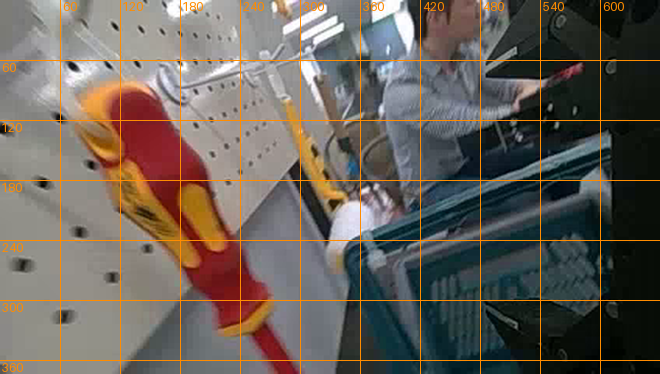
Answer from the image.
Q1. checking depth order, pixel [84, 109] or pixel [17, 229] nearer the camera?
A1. pixel [84, 109]

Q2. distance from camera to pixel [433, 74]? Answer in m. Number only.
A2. 1.114

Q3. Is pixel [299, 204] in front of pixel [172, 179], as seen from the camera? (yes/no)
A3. No

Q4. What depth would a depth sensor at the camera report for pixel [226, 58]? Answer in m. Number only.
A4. 0.403

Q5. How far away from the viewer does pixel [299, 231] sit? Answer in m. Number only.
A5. 0.500

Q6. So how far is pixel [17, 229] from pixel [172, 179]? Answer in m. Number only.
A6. 0.097

